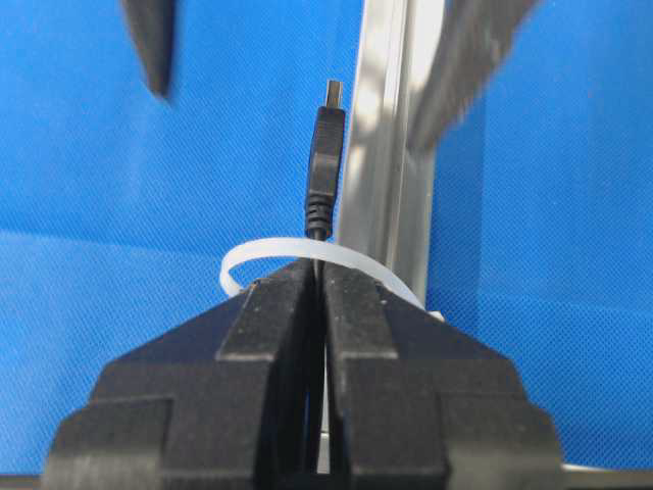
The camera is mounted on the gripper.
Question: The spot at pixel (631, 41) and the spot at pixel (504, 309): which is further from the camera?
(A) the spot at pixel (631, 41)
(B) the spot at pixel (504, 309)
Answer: (A) the spot at pixel (631, 41)

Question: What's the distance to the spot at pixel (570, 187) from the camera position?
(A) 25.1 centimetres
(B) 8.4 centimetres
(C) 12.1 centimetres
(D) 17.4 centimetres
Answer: (A) 25.1 centimetres

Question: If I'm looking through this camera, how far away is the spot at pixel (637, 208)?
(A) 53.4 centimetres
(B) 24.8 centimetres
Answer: (B) 24.8 centimetres

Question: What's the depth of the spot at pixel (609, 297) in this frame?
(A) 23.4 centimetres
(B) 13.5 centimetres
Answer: (A) 23.4 centimetres

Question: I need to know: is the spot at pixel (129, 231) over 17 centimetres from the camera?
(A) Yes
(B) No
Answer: (A) Yes

